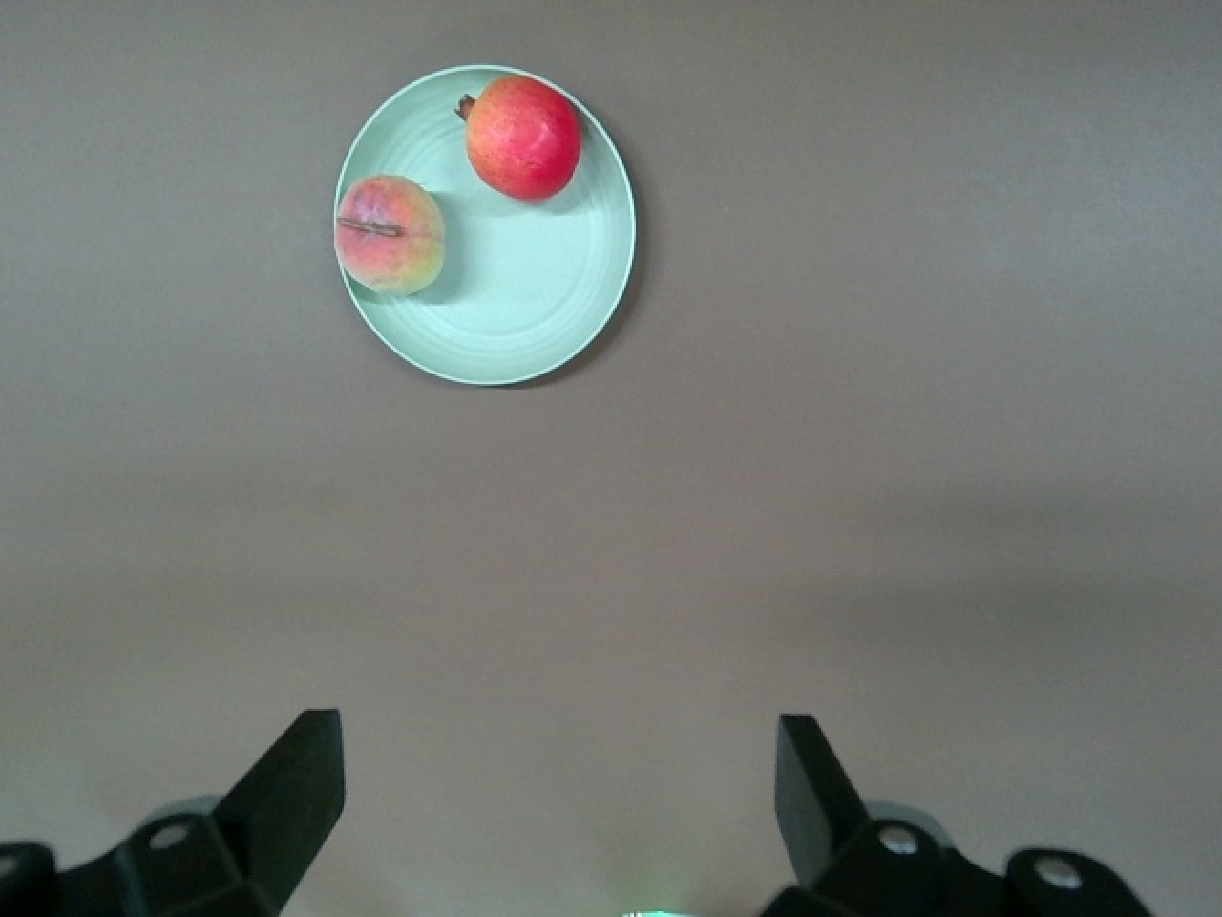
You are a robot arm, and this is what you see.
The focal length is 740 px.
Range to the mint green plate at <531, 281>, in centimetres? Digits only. 56.6
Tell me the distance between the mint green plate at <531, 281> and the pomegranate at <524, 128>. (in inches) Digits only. 4.6
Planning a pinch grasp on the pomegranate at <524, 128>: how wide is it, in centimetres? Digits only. 7.7
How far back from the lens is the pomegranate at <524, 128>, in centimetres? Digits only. 47.8
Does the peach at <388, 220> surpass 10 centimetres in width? no
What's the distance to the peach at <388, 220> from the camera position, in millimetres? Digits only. 509
